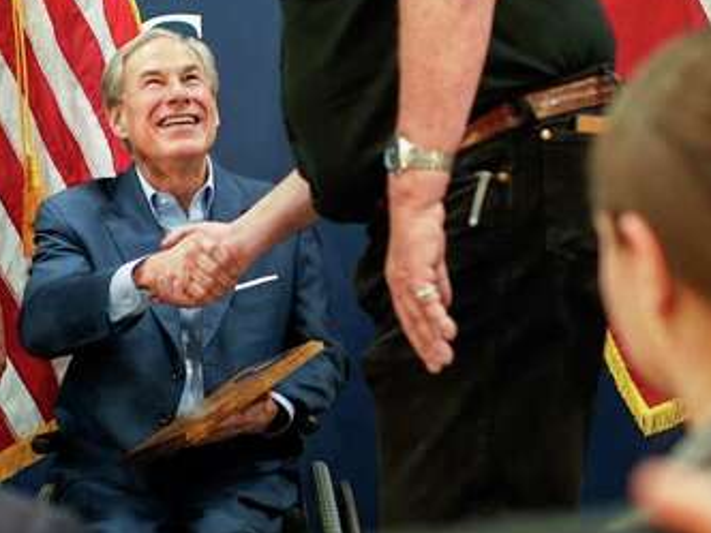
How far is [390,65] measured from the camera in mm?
2195

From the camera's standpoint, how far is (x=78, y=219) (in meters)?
3.65

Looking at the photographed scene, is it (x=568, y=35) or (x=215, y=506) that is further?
(x=215, y=506)

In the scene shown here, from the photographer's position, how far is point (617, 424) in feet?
13.4

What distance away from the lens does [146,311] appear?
355 centimetres

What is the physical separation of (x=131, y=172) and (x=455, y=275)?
5.78 feet

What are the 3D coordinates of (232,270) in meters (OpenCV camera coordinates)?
(-0.19, 0.01, 2.66)

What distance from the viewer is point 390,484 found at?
216 centimetres

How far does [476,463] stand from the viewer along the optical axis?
2102 millimetres

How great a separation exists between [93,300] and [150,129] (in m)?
0.46

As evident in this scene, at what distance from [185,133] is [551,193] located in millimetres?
1693

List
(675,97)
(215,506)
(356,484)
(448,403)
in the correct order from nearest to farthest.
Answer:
(675,97) → (448,403) → (215,506) → (356,484)

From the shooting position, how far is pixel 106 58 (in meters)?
3.93

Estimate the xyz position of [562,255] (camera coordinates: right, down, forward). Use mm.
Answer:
(249, -13, 2099)

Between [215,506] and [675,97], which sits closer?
[675,97]

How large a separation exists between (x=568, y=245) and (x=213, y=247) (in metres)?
0.72

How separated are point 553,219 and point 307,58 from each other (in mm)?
408

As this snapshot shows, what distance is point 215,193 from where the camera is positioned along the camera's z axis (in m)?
3.76

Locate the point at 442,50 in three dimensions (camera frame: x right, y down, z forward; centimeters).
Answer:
(10, -26, 207)

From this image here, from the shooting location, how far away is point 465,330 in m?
2.11

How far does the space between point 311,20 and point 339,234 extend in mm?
1913

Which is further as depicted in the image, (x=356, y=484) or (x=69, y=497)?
(x=356, y=484)

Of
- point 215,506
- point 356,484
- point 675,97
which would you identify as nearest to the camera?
point 675,97
